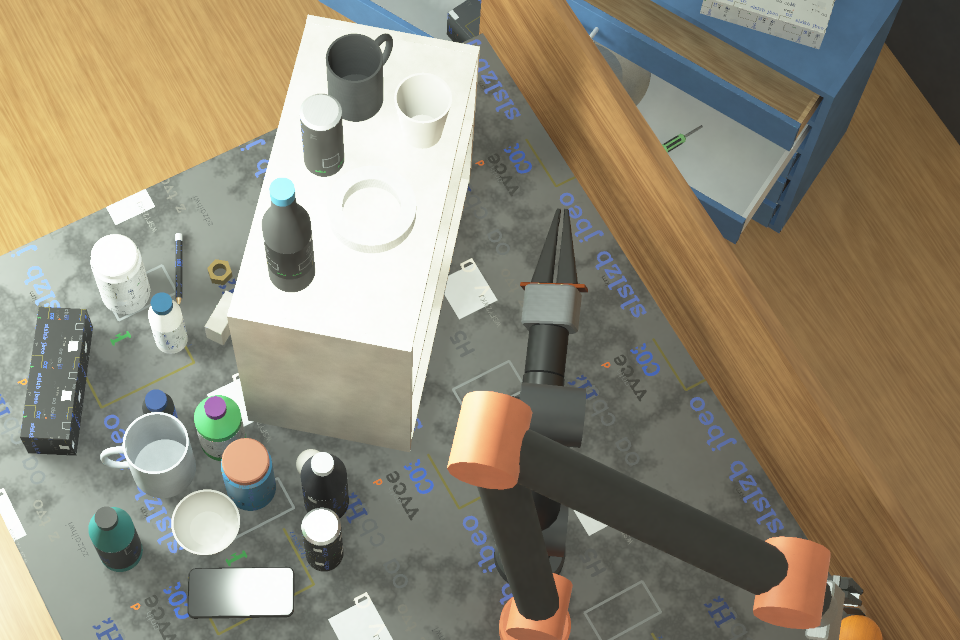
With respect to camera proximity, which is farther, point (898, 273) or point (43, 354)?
point (898, 273)

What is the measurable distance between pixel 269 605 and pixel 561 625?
0.418m

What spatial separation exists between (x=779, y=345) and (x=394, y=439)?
0.576m

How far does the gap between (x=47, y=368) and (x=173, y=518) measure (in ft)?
0.926

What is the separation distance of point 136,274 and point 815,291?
1.410 meters

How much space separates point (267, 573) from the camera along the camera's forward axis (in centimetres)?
273.8

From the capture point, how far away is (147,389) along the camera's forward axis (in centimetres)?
284.9

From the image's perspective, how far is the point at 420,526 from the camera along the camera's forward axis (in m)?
2.782

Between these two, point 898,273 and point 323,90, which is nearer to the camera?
point 323,90

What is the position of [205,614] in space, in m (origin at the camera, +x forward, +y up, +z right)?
(2.712, -0.406, -0.379)

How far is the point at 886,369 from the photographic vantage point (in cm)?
360.5

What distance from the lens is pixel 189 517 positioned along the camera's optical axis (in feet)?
9.079

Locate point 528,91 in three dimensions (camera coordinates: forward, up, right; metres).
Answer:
(3.031, 0.352, 0.075)

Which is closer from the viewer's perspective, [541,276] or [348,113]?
[348,113]

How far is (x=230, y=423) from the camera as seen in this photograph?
8.927 feet

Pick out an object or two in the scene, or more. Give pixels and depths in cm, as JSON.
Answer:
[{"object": "box", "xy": [219, 320], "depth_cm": 284.9}, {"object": "can", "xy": [322, 135], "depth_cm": 246.3}]

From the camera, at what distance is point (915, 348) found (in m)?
3.624

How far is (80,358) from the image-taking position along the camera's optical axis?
279.6 cm
